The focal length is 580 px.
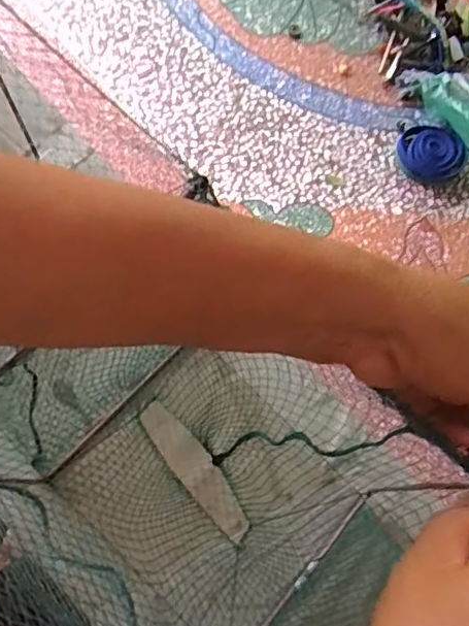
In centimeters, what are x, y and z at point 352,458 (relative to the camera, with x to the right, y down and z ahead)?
(10.5, 13.1, 51.0)

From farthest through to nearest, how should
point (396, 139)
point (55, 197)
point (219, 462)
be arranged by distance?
point (396, 139)
point (219, 462)
point (55, 197)

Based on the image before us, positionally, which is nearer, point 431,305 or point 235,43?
point 431,305

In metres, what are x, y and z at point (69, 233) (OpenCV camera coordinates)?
(-0.056, -0.026, 0.195)

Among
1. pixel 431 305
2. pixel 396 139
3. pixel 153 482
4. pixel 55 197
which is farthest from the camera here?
pixel 396 139

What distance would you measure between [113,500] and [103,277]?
13.75 inches

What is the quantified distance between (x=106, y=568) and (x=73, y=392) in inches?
6.17

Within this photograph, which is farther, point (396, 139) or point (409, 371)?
point (396, 139)

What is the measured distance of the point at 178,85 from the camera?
143.2cm

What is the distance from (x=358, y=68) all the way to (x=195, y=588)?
4.465 ft

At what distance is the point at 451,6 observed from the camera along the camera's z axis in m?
1.512

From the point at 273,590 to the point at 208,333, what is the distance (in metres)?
0.343

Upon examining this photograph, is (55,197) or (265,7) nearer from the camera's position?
(55,197)

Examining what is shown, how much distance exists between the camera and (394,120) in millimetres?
1453

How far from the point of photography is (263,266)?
0.219 m

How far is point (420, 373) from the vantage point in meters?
0.245

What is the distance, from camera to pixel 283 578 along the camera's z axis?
48.5cm

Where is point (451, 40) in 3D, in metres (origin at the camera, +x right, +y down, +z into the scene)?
(0.521, -0.649, 1.472)

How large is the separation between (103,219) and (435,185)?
1.334m

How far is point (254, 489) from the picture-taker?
508 millimetres

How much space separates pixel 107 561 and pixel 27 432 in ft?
0.438

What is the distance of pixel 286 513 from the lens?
503 mm

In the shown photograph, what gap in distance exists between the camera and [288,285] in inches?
8.80
